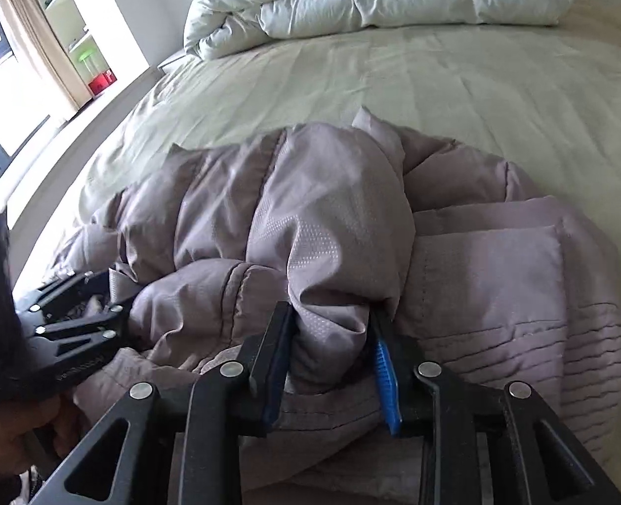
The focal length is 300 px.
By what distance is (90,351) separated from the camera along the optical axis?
12.9 cm

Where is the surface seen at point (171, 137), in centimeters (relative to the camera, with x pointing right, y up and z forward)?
(-22.4, 17.8, 42.5)

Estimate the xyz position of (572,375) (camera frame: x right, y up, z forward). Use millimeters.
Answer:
(110, -56, 86)

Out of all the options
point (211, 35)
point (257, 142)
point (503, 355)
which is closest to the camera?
point (503, 355)

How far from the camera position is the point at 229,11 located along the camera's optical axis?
56.1 centimetres

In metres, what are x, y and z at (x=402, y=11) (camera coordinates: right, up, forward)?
(0.176, 0.472, 0.443)

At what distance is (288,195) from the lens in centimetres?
15.4

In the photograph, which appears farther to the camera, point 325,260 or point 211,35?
point 211,35

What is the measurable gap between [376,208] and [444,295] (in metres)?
0.050

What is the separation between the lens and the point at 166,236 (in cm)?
20.2

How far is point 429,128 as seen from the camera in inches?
10.46

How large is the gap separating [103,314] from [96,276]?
0.237 ft

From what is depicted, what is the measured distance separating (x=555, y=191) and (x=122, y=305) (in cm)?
32.9

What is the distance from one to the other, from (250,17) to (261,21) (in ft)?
0.098

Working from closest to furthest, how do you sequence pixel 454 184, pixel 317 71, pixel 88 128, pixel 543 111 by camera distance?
1. pixel 454 184
2. pixel 543 111
3. pixel 317 71
4. pixel 88 128

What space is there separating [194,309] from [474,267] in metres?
0.140

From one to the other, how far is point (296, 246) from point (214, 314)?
58 mm

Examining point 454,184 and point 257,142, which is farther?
point 257,142

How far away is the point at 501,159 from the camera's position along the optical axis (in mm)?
179

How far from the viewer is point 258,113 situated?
1.253ft

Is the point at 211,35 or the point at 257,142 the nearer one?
the point at 257,142

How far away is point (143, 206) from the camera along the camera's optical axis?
0.212 meters

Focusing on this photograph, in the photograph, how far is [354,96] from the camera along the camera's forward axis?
342 mm
